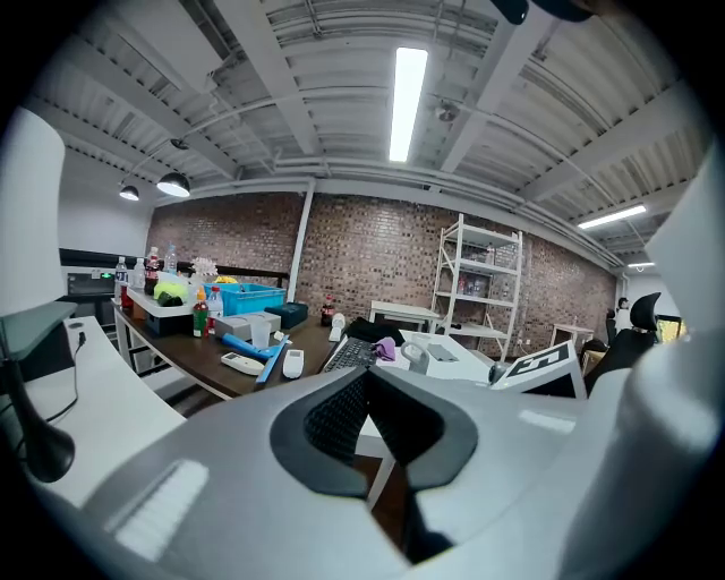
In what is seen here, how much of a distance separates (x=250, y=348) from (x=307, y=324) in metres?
0.439

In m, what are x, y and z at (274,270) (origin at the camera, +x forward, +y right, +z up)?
(2.597, -1.450, 0.232)

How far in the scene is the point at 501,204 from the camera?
211.2 centimetres

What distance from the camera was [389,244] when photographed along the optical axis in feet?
8.287

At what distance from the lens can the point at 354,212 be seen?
100.10 inches

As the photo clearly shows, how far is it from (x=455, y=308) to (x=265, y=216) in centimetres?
349.0

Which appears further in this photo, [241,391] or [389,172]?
[389,172]

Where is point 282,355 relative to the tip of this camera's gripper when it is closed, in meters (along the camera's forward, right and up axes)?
(0.377, -0.263, -0.171)

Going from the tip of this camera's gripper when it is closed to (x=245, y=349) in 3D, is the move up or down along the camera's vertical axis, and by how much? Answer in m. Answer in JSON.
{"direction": "down", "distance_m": 0.139}

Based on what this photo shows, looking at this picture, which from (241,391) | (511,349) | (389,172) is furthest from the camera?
(511,349)

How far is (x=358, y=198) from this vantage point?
2.541 m

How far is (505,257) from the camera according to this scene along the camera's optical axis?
94.89 inches

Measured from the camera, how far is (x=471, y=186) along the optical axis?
205.1 centimetres

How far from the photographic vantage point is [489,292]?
238.7 cm

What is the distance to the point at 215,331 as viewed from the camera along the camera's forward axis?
48.8 centimetres

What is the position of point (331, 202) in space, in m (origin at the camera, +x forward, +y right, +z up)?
(2.555, -0.516, 1.319)

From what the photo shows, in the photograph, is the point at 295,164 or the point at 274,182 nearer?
the point at 295,164

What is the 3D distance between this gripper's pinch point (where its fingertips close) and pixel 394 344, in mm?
596

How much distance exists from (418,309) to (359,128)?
8.361 ft

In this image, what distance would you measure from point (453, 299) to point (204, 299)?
6.889ft

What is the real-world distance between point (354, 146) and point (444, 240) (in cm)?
198.2

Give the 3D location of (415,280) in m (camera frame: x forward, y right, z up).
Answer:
(2.514, 0.780, 0.060)

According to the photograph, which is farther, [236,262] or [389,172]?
[236,262]

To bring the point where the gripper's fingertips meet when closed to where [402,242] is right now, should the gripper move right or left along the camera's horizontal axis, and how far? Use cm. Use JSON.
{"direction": "right", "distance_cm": 58.7}

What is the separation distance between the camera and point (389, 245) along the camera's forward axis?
8.287ft

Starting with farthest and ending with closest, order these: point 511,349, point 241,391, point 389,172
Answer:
point 511,349 > point 389,172 > point 241,391

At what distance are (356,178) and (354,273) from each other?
1568 millimetres
